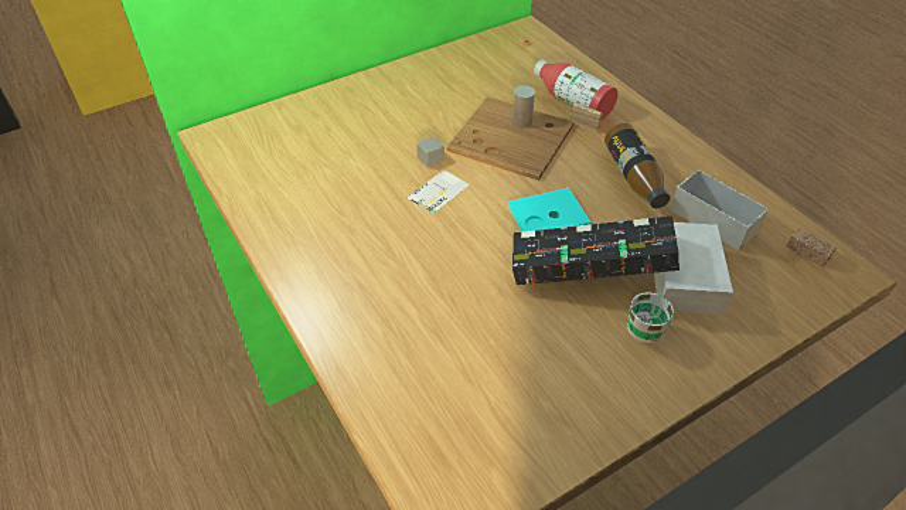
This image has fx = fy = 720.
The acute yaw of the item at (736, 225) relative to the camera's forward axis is 43 degrees.
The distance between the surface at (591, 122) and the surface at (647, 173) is 177 millimetres.
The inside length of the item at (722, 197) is 113 millimetres.
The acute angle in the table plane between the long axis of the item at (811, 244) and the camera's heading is 44 degrees.
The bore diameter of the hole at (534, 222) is 28 millimetres.
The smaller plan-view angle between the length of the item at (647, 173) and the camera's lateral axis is 77 degrees.
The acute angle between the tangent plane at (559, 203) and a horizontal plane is 0 degrees.
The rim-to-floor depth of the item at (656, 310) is 34 millimetres.
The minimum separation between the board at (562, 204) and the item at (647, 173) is 86 millimetres.
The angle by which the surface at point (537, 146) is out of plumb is 90 degrees.
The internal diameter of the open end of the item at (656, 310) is 50 millimetres.
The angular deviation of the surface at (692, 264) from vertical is 90 degrees.
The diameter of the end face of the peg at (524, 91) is 34 millimetres.
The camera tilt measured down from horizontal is 47 degrees.
